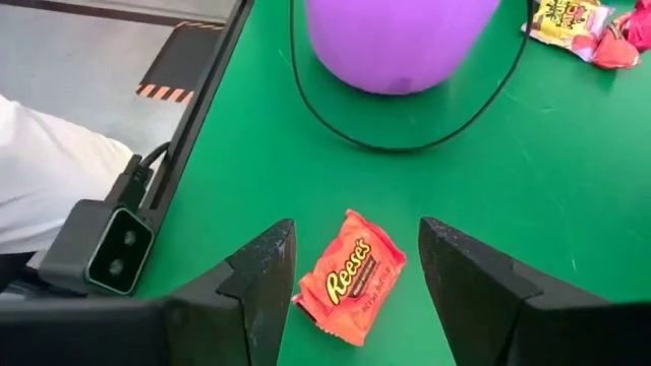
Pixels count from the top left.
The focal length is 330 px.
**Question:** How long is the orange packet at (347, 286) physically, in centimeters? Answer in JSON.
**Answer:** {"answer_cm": 7.7}

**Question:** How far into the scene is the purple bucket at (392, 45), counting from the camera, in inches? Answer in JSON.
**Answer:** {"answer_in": 9.3}

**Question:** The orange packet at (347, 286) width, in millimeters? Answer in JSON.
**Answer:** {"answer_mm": 48}

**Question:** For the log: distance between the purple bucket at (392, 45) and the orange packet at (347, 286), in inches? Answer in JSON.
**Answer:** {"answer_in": 6.7}

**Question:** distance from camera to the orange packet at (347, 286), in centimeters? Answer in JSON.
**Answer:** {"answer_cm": 19.9}

